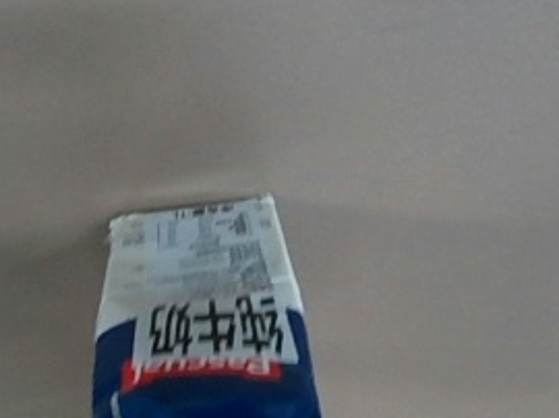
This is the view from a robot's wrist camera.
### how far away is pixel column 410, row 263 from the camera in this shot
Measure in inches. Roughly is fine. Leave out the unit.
15

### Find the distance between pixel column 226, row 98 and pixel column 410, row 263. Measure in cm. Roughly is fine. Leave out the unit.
12

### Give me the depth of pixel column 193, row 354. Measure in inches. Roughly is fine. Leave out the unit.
9

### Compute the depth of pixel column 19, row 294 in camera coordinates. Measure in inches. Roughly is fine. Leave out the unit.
15

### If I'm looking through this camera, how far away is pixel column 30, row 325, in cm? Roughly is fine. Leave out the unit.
38

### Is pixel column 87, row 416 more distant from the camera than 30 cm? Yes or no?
yes

